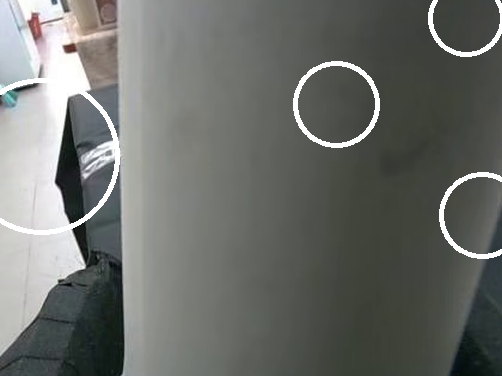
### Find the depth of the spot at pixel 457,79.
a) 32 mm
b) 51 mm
b

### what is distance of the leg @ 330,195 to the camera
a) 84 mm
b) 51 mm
b

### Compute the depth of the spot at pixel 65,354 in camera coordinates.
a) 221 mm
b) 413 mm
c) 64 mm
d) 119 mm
c

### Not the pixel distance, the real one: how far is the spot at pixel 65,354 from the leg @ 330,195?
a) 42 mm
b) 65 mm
a

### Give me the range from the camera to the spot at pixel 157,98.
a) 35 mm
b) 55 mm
b

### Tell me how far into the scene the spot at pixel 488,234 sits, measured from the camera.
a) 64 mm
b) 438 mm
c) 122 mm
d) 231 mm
a

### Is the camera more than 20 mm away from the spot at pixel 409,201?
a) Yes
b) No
a

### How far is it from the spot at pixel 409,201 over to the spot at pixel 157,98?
30 mm.

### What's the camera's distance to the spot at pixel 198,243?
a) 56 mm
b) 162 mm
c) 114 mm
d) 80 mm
a

